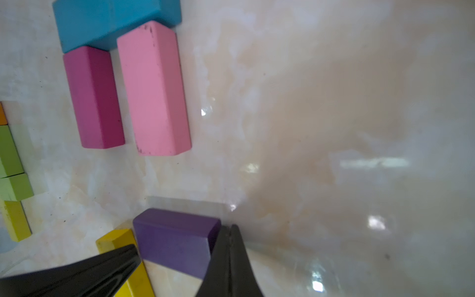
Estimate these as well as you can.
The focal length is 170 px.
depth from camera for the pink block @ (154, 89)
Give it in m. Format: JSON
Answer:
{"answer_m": 0.082}
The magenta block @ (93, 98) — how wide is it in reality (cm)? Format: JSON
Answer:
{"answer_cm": 3.1}
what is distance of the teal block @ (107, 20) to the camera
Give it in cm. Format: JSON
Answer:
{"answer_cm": 8.9}
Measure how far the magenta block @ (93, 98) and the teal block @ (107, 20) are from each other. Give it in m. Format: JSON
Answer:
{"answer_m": 0.044}
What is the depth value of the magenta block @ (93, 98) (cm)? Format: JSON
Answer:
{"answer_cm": 10.5}
